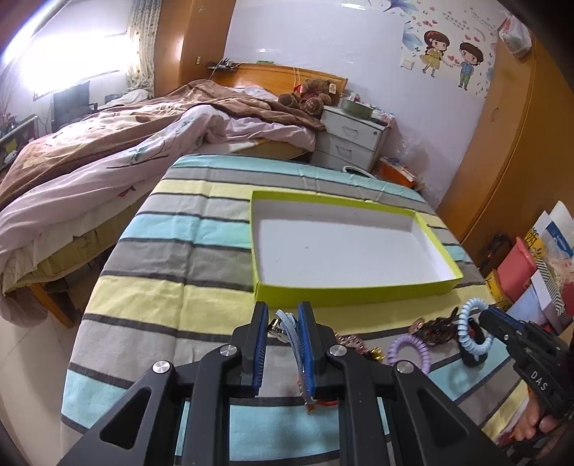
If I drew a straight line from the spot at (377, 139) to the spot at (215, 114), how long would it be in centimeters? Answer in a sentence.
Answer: I get 91.9cm.
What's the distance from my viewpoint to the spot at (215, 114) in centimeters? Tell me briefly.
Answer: Close to 65.1cm.
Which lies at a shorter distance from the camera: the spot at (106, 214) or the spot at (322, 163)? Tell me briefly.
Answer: the spot at (106, 214)
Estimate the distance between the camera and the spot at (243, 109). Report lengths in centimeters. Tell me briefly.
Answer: Looks like 90.5cm.
